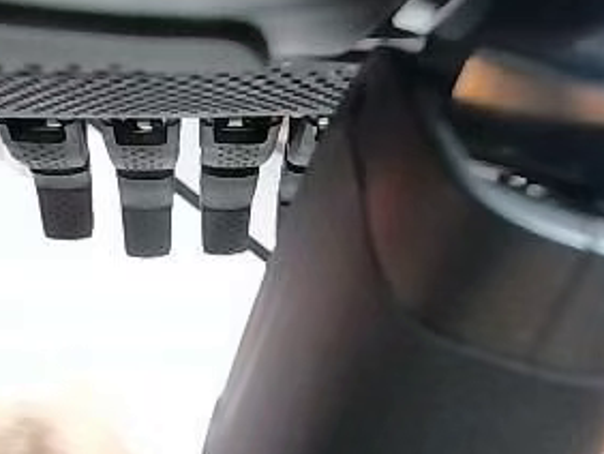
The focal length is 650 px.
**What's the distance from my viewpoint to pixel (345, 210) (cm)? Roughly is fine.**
7 centimeters

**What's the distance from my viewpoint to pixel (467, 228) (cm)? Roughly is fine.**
6 centimeters

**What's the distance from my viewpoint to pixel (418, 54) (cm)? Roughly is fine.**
7 centimeters

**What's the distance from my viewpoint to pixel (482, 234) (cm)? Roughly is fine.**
6 centimeters

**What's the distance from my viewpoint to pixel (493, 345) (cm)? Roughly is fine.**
7 centimeters

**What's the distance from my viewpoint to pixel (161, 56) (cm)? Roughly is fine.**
7 centimeters

